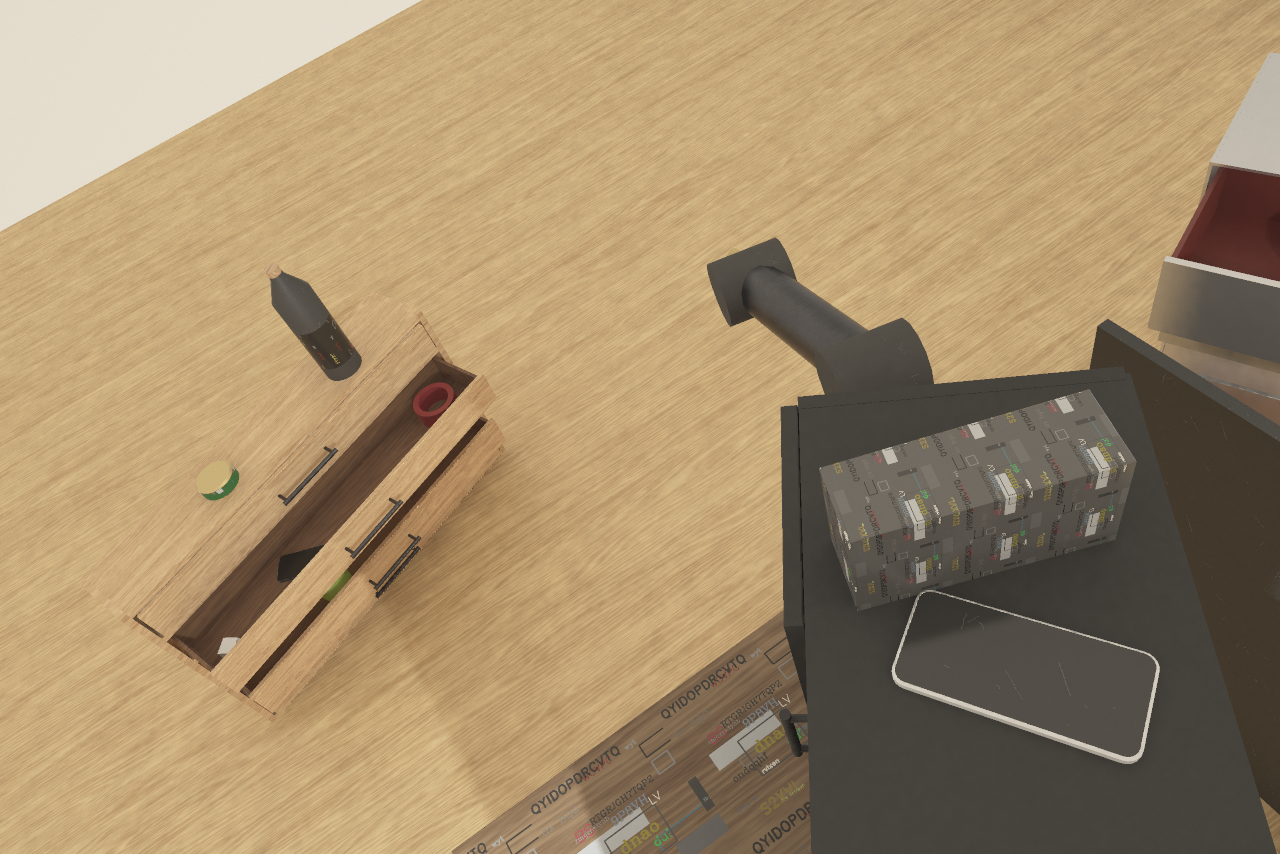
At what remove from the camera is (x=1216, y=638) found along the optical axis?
5.029 feet

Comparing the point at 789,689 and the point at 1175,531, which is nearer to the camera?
the point at 1175,531

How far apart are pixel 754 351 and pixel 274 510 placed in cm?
131.8

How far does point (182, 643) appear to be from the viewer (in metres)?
1.99

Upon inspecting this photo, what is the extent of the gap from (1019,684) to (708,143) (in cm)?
290.9

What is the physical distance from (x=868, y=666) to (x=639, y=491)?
181.9 centimetres

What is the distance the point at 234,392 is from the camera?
309.2 centimetres

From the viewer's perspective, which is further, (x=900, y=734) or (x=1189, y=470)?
(x=1189, y=470)

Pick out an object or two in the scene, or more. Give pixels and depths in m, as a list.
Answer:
- box (977, 499): 0.586 m

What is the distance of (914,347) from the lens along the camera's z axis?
3.081 ft

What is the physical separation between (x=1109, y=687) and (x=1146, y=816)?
0.07 meters

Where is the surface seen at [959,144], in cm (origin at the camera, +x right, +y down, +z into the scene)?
(99.6, -88.1, 295.2)

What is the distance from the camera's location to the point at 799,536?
0.71 metres

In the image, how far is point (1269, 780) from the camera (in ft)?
5.39

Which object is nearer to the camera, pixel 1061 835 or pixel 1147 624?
pixel 1061 835

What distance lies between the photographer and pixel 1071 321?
2.44 meters

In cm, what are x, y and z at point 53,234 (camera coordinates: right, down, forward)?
(-248.8, -81.7, 401.6)

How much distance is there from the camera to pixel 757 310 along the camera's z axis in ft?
3.75
